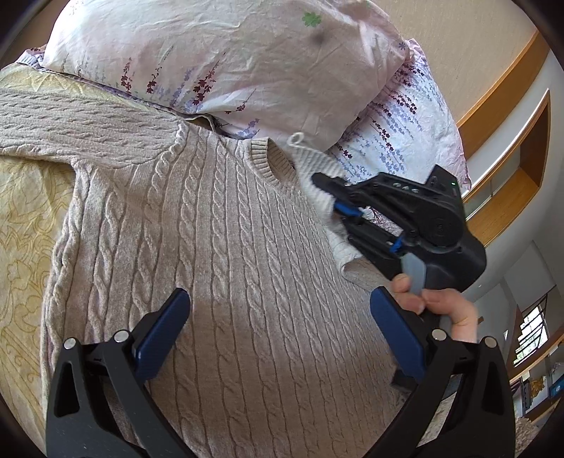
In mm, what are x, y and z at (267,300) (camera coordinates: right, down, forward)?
(-10, 53, 157)

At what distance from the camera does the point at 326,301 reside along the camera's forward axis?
8.23 inches

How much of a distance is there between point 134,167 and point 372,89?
0.351 metres

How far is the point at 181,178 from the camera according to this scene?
0.171m

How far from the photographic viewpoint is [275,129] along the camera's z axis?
28.3 cm

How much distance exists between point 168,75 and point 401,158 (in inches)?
16.74

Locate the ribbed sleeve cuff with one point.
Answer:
(317, 166)

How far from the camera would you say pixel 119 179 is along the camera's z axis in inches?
4.62

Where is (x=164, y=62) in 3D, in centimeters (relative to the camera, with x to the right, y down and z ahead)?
(-13.0, -18.7, 16.1)

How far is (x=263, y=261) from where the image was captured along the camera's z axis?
0.183 meters

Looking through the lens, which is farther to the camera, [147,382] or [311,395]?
[311,395]

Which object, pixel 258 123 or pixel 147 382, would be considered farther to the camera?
pixel 258 123

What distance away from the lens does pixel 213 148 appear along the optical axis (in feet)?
0.802

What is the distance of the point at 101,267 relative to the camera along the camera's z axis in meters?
0.084

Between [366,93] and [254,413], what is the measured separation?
1.335 ft

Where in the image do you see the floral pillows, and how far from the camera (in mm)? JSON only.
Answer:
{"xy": [246, 60], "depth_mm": 187}

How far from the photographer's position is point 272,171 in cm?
31.6

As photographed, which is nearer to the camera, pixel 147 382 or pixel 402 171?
pixel 147 382

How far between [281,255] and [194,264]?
0.093m
